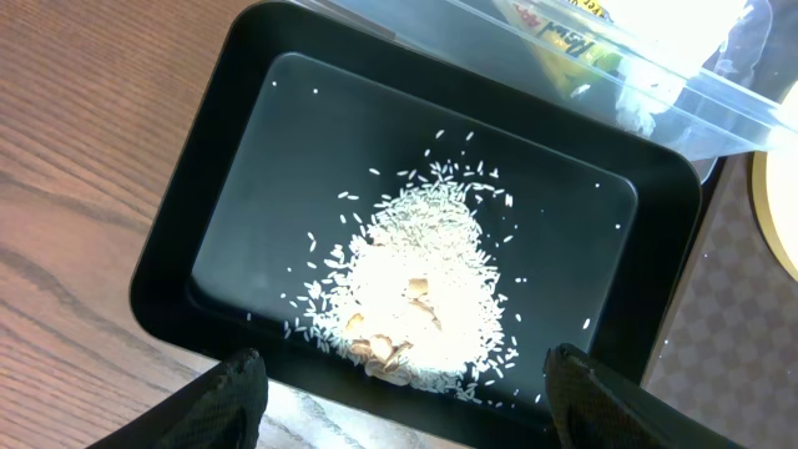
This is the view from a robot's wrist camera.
> How far are you from the shallow black tray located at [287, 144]? Measure from the fingertips.
Something like 185 mm.
